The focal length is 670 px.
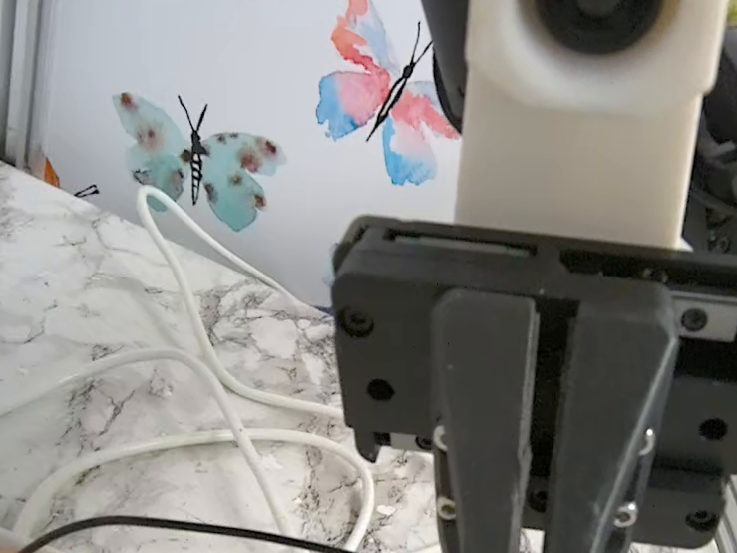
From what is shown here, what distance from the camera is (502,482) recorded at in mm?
105

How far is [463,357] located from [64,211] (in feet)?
1.93

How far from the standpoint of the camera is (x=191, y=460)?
1.430 feet

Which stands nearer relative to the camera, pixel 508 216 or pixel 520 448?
pixel 520 448

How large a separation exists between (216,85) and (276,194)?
0.320ft

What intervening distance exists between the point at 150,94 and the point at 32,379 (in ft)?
1.05

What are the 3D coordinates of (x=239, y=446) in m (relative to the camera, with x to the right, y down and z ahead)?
(-0.082, 0.108, 0.461)

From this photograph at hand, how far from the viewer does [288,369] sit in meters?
0.56

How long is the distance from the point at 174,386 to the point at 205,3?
330 mm

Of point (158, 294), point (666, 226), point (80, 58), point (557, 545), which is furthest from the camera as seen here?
point (80, 58)

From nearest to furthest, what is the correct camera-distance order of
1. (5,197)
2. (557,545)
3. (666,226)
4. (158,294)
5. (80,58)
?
(557,545) < (666,226) < (158,294) < (5,197) < (80,58)

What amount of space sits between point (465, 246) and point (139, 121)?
0.62m

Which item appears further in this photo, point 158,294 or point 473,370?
point 158,294

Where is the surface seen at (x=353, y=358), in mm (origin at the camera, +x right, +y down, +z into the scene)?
(-2, 16, 136)

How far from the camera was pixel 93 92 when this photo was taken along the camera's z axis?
70.9cm

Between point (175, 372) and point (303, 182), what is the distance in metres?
0.25

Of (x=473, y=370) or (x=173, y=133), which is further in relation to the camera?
(x=173, y=133)

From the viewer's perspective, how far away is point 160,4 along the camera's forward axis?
2.202 ft

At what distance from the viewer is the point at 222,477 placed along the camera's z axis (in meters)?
0.43

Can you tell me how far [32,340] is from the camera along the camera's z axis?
1.595ft

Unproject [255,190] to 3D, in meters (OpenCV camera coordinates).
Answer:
(-0.099, -0.070, 0.708)

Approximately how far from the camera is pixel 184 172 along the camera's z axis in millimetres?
716

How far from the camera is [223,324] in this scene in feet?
1.91
